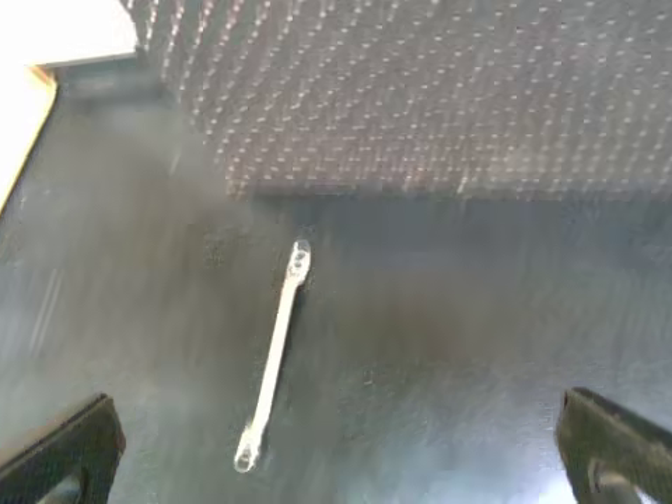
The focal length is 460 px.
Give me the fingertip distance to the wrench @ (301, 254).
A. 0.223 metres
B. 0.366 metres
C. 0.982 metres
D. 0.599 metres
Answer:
B.
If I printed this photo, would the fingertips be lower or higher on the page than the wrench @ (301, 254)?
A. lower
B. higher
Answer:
A.
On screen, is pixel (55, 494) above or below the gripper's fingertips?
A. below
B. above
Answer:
A.
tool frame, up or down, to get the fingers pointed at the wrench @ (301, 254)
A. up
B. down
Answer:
B.
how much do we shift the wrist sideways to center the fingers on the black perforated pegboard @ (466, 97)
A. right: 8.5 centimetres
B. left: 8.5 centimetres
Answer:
A.
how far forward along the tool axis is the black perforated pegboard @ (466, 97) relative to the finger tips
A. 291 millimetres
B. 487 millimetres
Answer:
A.
